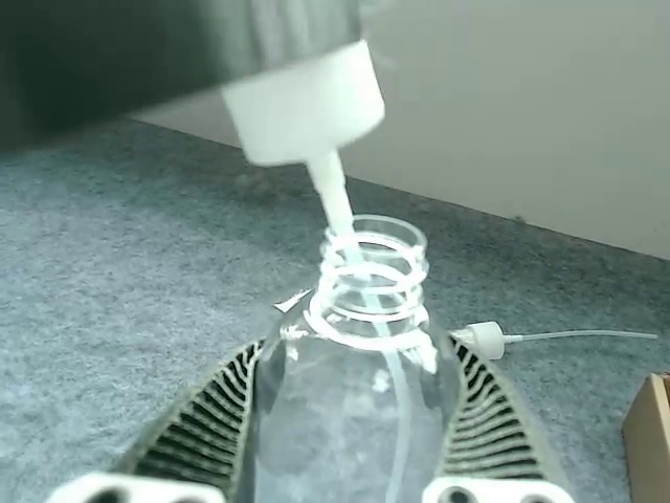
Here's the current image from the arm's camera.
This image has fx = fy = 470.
Operator: quick check: the surface at 521,270 or the surface at 347,457 closer to cam? Format: JSON
Robot: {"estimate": "surface at 347,457"}
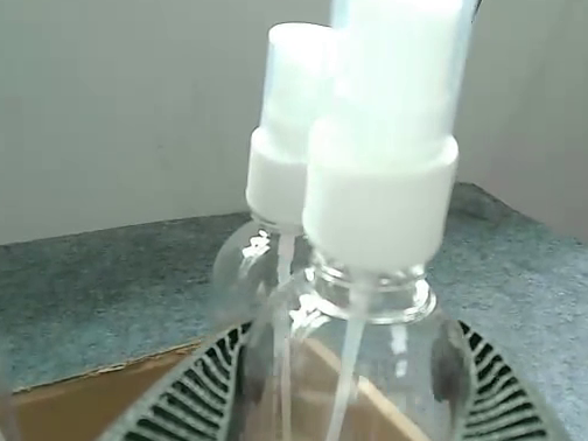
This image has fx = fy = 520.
Operator: quick check: the surface at 467,271 or the neighbour bottle at 287,167 closer to cam? Format: JSON
Robot: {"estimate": "neighbour bottle at 287,167"}
